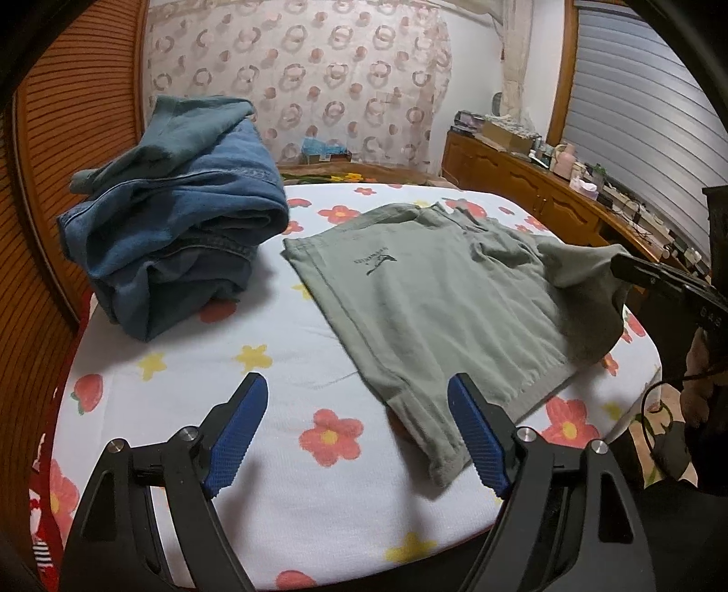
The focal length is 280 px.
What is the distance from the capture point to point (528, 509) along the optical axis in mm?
43

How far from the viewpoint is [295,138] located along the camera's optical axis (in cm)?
166.9

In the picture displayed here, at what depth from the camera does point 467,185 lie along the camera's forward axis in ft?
5.844

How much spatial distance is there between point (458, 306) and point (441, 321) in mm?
27

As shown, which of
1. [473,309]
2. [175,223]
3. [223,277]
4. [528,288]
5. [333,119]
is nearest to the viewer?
[175,223]

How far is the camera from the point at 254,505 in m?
0.106

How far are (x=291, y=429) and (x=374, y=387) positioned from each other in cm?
5.4

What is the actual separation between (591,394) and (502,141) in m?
1.837

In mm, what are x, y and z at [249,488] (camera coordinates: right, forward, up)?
(-54, 112, -90)

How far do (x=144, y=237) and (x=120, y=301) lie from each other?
0.045 meters

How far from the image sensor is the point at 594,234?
0.939 meters

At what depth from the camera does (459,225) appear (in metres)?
0.325

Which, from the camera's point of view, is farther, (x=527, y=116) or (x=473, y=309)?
(x=527, y=116)

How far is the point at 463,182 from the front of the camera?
5.956 ft

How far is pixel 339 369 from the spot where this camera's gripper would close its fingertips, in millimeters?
44

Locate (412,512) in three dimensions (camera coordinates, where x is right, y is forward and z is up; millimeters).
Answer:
(28, 112, -102)

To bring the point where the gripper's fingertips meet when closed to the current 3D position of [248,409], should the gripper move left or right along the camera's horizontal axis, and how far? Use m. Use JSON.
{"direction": "left", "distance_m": 0.038}

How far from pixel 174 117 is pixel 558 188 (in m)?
1.570

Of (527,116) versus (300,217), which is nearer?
(300,217)

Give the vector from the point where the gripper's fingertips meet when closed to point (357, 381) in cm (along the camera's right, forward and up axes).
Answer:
(0.0, 3.7, -1.0)

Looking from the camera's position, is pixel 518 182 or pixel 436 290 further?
pixel 518 182

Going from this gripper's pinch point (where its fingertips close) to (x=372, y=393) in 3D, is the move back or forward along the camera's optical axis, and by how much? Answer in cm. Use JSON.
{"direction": "forward", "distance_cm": 3.2}

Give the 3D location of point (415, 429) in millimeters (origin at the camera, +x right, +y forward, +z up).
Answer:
(31, 137, -64)

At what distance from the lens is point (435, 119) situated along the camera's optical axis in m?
1.739

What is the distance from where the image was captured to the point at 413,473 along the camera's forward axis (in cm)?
12.8

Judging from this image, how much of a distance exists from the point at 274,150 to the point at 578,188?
1.892 meters

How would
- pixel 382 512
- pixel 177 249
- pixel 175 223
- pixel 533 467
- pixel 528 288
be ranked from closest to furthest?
pixel 533 467, pixel 382 512, pixel 175 223, pixel 177 249, pixel 528 288
